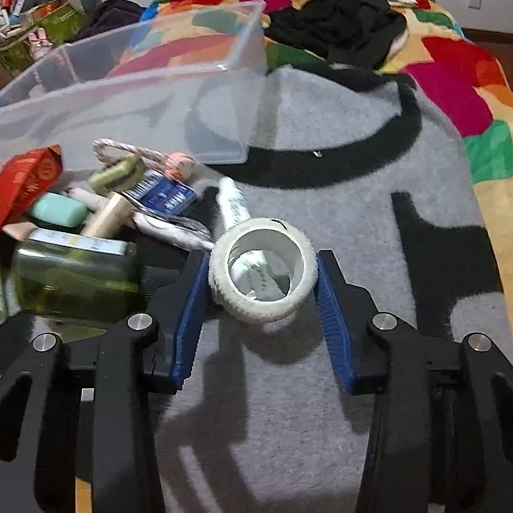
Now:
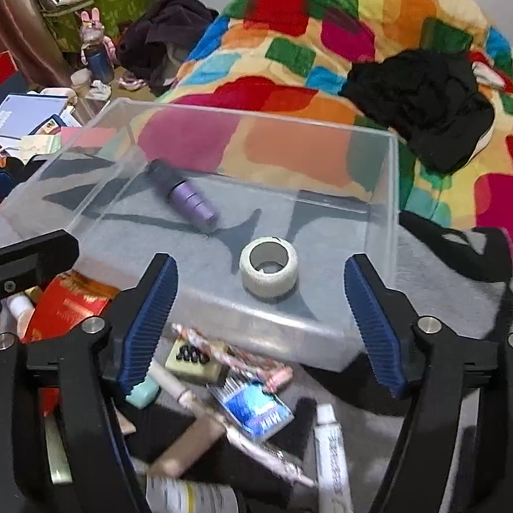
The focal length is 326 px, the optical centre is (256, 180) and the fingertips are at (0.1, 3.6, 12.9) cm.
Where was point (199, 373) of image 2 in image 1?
[112, 173]
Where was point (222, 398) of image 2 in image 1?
[134, 195]
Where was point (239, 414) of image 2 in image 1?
[147, 202]
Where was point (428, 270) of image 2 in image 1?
[316, 87]
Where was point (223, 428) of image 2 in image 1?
[133, 211]
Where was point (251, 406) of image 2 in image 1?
[158, 193]
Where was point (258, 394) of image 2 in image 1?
[165, 184]
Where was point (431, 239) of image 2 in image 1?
[318, 70]
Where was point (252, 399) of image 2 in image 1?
[160, 188]
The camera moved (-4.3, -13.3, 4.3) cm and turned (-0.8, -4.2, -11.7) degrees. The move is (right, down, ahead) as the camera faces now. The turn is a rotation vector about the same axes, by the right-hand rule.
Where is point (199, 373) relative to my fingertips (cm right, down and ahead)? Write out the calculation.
Same point in image 1: (112, 173)
Lens distortion: too large to triangulate
Depth by eye ~ 15.8 cm
Right of the camera ~ -3.3 cm
Down from the camera ~ 10.9 cm
Offset = (right, down, depth) - fingertips = (-3.3, 10.9, 15.8) - (0.1, 3.6, 12.9) = (-3.4, 7.3, 2.9) cm
Is that point where the fingertips would close? no
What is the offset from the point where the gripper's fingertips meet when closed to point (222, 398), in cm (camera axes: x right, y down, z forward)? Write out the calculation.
Same point in image 1: (134, 195)
Lens distortion: too large to triangulate
Depth by eye ~ 15.8 cm
Right of the camera ~ -2.0 cm
Down from the camera ~ 12.7 cm
Offset = (right, down, depth) - fingertips = (-2.0, 12.7, 15.8) - (0.1, 3.6, 12.9) = (-2.1, 9.1, 2.9) cm
Is that point where the fingertips would close? no
